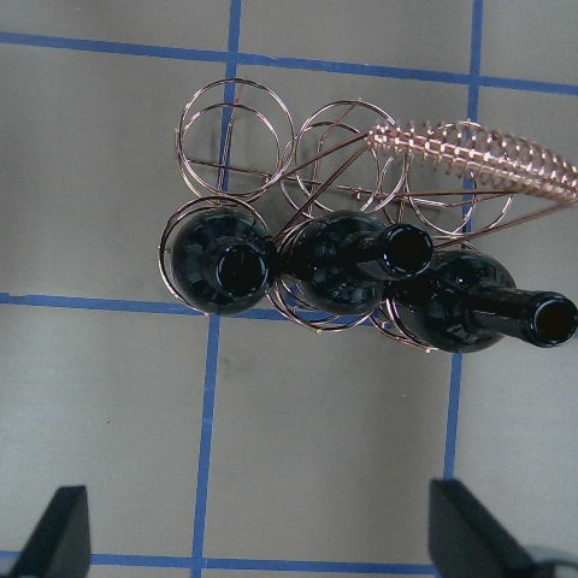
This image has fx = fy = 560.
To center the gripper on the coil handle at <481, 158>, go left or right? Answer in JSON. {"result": "right"}
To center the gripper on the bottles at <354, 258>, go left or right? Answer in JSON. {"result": "right"}
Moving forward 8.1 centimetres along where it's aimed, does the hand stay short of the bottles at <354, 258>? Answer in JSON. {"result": true}
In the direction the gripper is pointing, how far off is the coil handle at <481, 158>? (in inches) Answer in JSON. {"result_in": 2.3}
